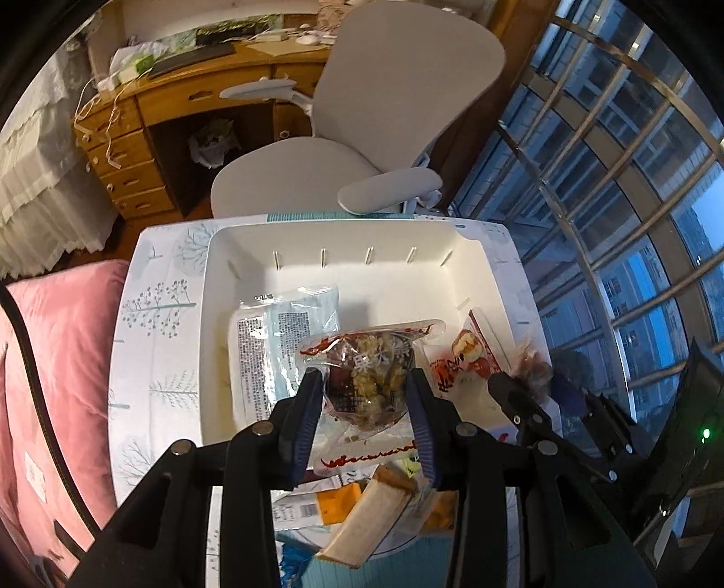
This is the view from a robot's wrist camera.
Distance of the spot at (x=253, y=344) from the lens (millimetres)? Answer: 238 mm, roughly.
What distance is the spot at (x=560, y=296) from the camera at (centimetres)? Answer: The depth is 48.6 cm.
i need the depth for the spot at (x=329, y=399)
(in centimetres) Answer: I'd estimate 11.7 cm.
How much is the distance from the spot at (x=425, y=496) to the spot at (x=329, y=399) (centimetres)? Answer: roughly 24.4 cm
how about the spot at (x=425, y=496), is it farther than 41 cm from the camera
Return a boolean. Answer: false
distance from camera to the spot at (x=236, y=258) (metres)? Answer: The camera is 0.314 m from the spot at (x=236, y=258).
